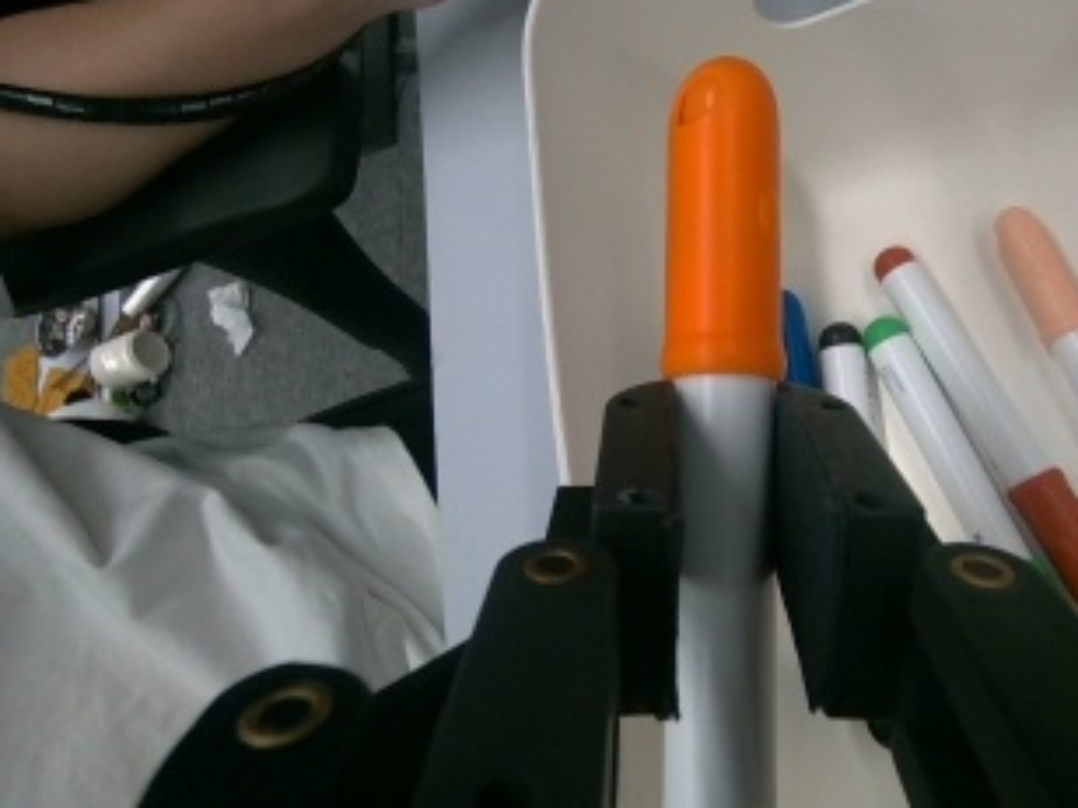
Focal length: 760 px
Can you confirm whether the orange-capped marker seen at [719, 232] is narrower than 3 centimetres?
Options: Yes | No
Yes
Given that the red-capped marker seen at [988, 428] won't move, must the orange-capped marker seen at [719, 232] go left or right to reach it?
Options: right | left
right
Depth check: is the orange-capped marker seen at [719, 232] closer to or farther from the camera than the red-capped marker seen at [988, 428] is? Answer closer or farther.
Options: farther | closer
closer
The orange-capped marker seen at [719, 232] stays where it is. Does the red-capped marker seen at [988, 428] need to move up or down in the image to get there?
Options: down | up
up
